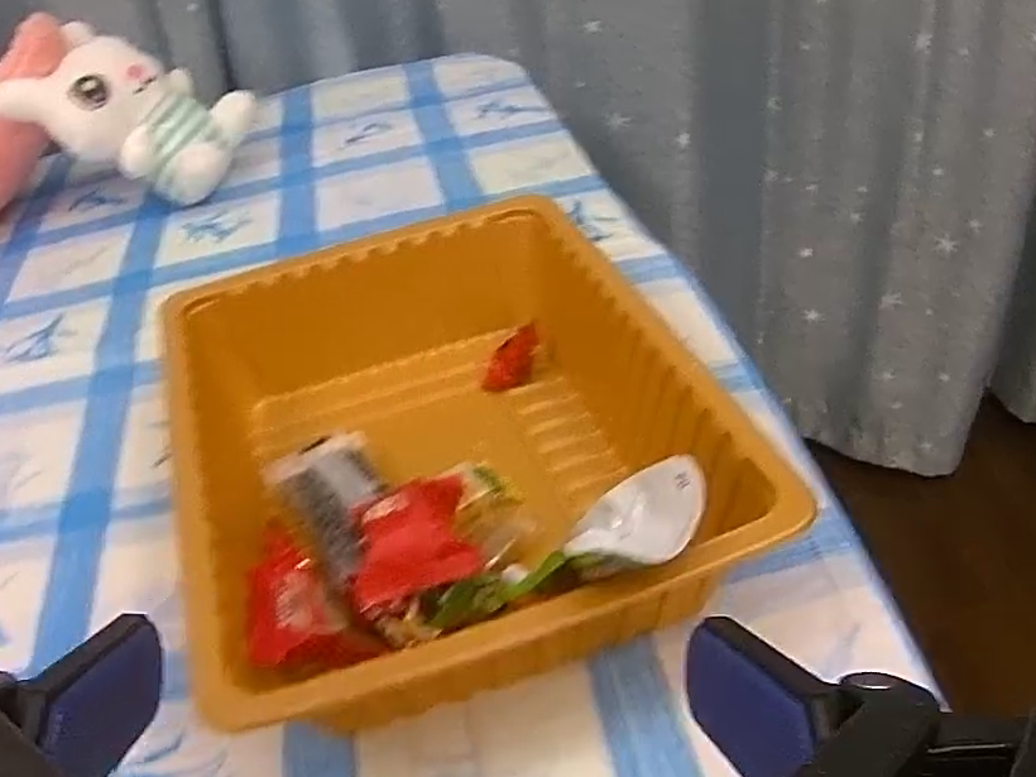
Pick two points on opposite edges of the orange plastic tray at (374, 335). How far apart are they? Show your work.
Real span ≈ 20.9 cm
Opposite edges: (179, 535), (717, 382)
Apparent span = √((717 - 179)² + (535 - 382)²) = 559 px
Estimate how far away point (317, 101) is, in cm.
82.2
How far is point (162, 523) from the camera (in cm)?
43.4
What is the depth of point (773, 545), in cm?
28.7
